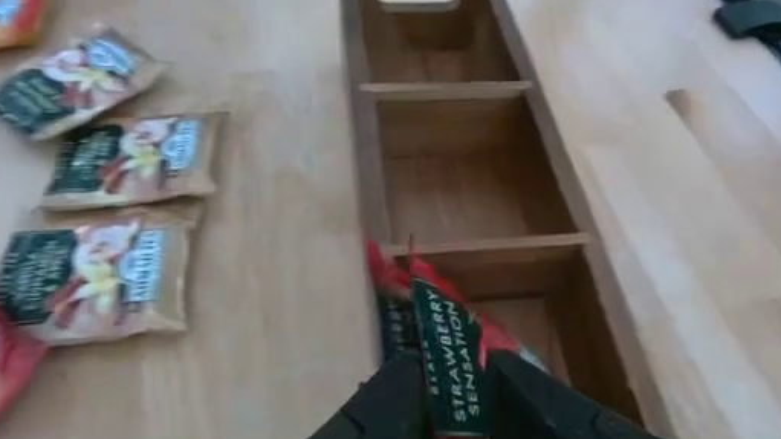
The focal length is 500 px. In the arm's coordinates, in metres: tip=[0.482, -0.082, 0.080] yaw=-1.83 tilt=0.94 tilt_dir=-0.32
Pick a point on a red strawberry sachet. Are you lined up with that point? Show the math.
Red strawberry sachet: pixel (443, 370)
Going straight down, the gripper lands at: (442, 375)
Error right in the picture ≈ 0.001 m
Error up in the picture ≈ 0.001 m
Picture right, in the arm's axes = (cos(yaw), sin(yaw)) = (cos(-1.83), sin(-1.83)) = (-0.256, -0.967)
Picture up, in the arm's axes = (-sin(yaw), cos(yaw)) = (0.967, -0.256)
Move = error right × picture right + error up × picture up = 0.001 × (-0.256, -0.967) + 0.001 × (0.967, -0.256) = (0.001, -0.001) m
New position = tip + move = (0.482, -0.082) + (0.001, -0.001) = (0.483, -0.083) m
Distance to move = √(0.001² + (-0.001)²) = 0.001 m
Lined up (within 0.02 m)? 0.001 < 0.02, so yes
